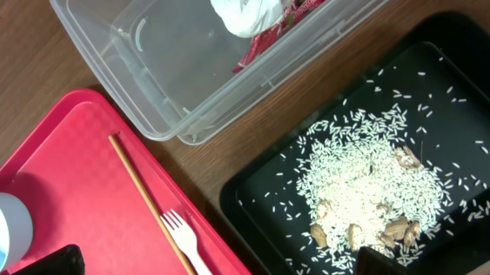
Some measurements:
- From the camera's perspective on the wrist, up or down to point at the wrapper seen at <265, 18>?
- Up
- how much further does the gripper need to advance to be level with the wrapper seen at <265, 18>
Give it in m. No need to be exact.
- Around 0.24 m
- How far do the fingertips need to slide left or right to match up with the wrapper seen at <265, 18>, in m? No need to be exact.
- Right 0.04 m
